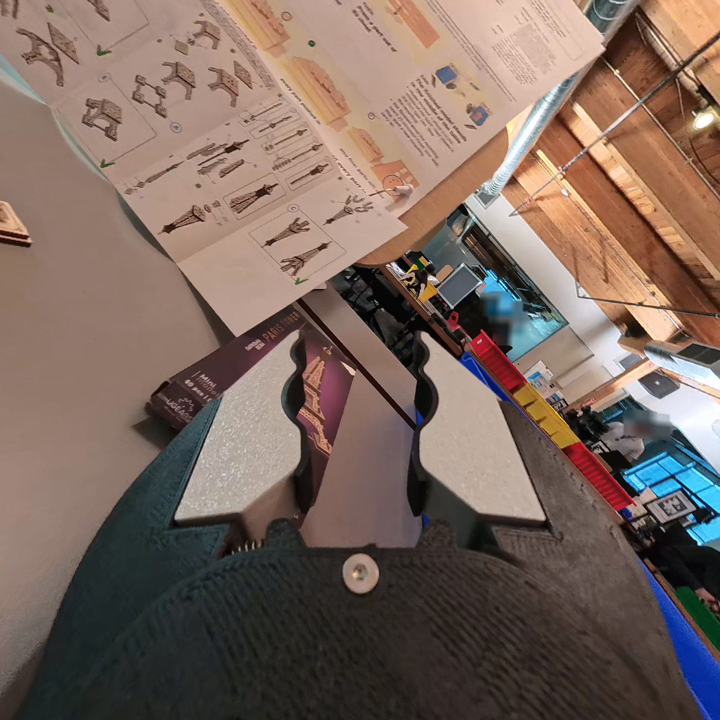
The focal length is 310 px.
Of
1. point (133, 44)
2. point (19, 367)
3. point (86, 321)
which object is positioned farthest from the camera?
point (133, 44)

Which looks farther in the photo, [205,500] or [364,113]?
[364,113]

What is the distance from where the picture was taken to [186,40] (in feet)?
0.834

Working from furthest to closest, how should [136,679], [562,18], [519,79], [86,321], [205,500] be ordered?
[562,18]
[519,79]
[86,321]
[205,500]
[136,679]

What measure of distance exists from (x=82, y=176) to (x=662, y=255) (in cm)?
630.0

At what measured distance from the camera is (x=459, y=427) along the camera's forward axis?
81 mm

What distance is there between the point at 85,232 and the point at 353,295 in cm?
302.6

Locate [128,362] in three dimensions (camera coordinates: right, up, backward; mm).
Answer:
(-113, -1, -150)

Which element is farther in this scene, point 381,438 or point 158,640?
point 381,438

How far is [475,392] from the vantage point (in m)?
0.094

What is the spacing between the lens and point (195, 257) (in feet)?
0.771

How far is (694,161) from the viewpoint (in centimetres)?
307.1

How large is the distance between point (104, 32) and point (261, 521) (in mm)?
384

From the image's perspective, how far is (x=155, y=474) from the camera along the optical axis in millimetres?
69

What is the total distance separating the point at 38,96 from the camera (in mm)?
240

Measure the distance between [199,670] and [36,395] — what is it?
4.94 inches

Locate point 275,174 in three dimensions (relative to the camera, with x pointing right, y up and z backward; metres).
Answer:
(-0.070, 0.154, -0.256)

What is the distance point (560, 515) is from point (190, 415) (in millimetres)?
138

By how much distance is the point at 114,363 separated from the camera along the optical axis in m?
0.144

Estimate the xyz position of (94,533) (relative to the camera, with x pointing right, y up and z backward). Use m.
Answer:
(-0.087, -0.057, -0.100)

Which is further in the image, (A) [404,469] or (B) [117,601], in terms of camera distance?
(A) [404,469]

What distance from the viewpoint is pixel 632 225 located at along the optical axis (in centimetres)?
437.8

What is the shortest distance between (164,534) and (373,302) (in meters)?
3.316
